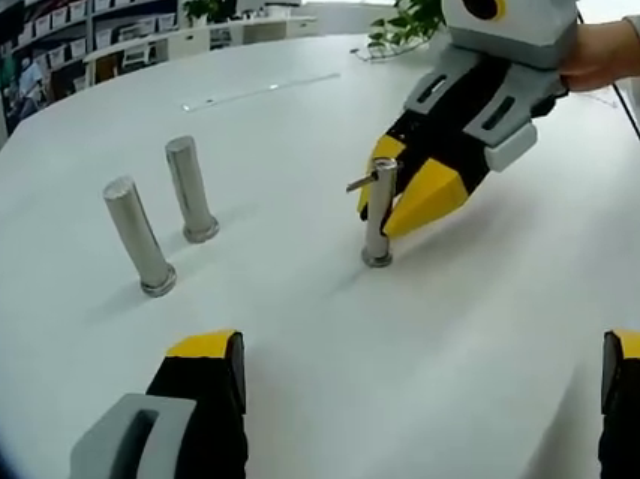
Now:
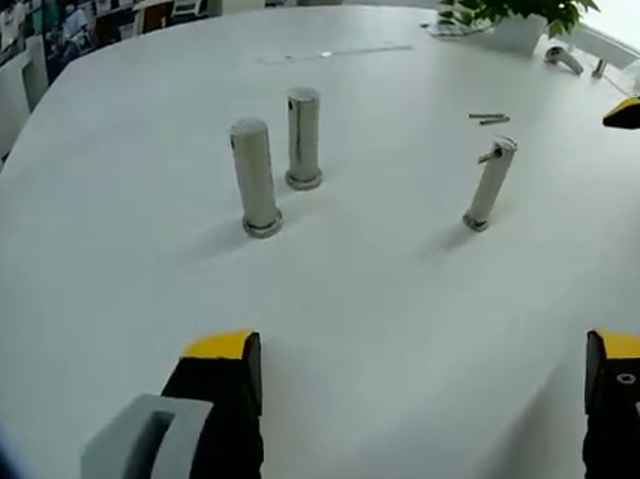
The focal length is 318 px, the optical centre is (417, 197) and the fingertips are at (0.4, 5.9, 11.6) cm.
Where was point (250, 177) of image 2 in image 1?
[135, 241]
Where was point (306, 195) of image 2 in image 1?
[203, 246]
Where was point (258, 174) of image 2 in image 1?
[141, 237]
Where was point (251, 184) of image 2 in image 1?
[136, 247]
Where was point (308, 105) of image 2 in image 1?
[182, 155]
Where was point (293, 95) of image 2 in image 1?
[169, 146]
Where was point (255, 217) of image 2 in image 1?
[147, 278]
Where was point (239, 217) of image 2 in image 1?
[137, 277]
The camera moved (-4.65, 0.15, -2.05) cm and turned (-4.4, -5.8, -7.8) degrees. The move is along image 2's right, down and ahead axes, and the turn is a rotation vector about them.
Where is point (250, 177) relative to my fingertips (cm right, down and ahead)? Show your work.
Same point in image 1: (135, 241)
Lens distortion: too large to triangulate
Estimated depth ≈ 14.4 cm
Right of the camera ≈ -8.4 cm
Down from the camera ≈ -1.0 cm
Offset = (right, down, depth) - fingertips = (-8.4, -1.0, 14.4) - (0.4, 5.9, 11.6) = (-8.8, -6.9, 2.8) cm
If I closed now, would that point be between the fingertips? no
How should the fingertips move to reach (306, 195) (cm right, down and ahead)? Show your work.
Same point in image 1: (203, 246)
Lens distortion: too large to triangulate
Estimated depth ≈ 20.0 cm
Right of the camera ≈ -7.3 cm
Down from the camera ≈ -0.1 cm
Offset = (right, down, depth) - fingertips = (-7.3, -0.1, 20.0) - (0.4, 5.9, 11.6) = (-7.7, -6.0, 8.4) cm
If I closed now, would that point be between the fingertips? no
